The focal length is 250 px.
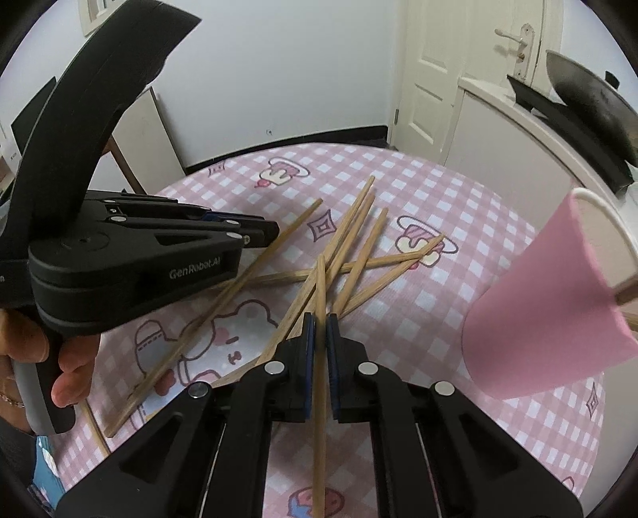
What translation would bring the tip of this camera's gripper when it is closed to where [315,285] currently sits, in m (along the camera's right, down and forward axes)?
(-0.003, -0.020, 0.030)

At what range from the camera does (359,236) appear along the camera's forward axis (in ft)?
0.608

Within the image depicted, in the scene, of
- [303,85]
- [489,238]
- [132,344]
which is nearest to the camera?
[132,344]

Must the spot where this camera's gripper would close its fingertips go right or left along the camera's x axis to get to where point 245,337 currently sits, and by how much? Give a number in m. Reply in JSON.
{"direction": "left", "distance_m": 0.047}

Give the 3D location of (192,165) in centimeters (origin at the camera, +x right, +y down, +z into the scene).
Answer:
(-81.1, -60.7, 136.4)

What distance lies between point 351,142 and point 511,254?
1573 mm

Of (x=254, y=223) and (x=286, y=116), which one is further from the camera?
(x=286, y=116)

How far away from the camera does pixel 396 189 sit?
216 millimetres

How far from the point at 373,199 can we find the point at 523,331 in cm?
15.9

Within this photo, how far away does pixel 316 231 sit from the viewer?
0.191 metres

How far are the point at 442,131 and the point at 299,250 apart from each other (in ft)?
4.014

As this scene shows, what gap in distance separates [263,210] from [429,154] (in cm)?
130.4

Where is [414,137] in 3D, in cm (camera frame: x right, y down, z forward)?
(57.2, -72.8, 126.1)

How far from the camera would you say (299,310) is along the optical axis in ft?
0.494

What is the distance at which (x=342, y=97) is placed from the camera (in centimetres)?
126.4

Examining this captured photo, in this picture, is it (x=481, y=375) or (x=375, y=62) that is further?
(x=375, y=62)

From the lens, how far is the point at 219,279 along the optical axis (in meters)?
0.096

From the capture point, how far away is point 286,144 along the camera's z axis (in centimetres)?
144.3

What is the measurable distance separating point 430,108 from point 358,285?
1303 mm

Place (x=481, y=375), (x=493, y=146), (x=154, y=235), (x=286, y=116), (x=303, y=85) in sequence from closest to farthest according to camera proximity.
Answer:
(x=154, y=235) → (x=481, y=375) → (x=493, y=146) → (x=303, y=85) → (x=286, y=116)

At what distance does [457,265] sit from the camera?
165 mm

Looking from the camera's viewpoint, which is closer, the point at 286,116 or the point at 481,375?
the point at 481,375

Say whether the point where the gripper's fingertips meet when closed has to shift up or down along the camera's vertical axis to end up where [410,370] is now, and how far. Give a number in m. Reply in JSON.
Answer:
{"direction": "down", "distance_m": 0.029}

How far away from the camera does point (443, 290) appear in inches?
6.13

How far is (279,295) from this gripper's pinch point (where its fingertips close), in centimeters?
4.4

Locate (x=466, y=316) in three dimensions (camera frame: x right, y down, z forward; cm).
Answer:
(10.1, 3.9, 14.3)

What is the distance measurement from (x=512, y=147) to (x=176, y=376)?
49.3 cm
